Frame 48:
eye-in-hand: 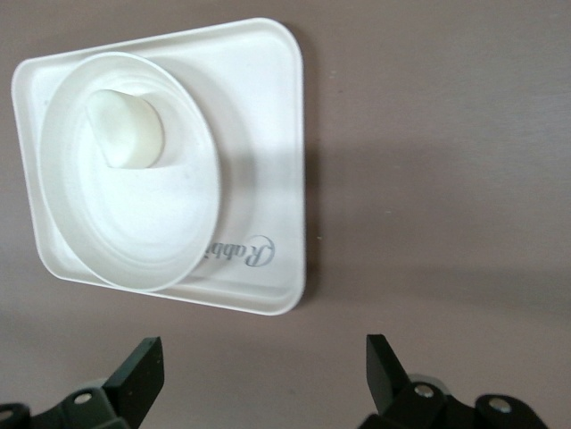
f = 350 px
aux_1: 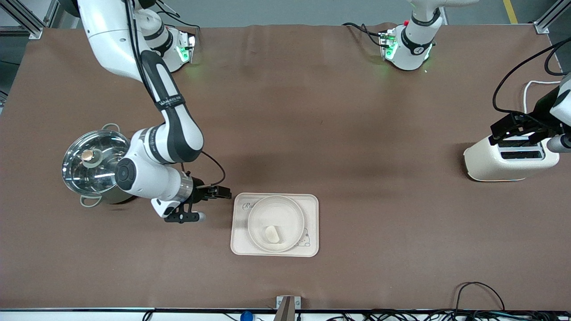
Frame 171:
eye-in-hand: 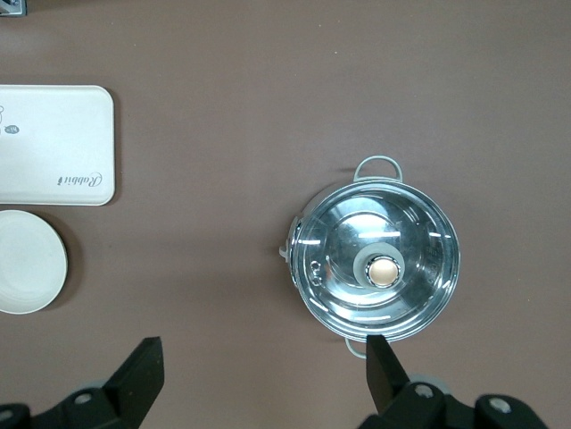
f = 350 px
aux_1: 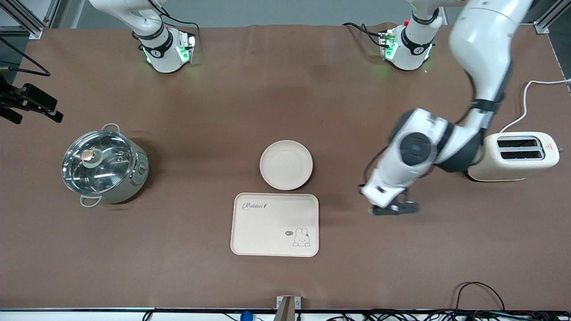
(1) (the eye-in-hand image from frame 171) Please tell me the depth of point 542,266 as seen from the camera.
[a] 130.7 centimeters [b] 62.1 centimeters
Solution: b
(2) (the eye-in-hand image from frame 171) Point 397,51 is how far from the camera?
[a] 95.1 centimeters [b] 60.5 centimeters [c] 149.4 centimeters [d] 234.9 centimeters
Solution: b
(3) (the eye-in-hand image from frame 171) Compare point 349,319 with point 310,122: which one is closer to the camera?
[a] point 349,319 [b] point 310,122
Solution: a
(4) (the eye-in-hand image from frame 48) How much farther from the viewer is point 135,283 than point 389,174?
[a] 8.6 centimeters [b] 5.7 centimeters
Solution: a
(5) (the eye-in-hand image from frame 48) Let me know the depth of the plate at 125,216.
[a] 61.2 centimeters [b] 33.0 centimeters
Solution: b
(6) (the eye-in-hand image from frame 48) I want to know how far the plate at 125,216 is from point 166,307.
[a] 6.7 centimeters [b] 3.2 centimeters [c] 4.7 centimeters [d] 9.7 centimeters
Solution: d
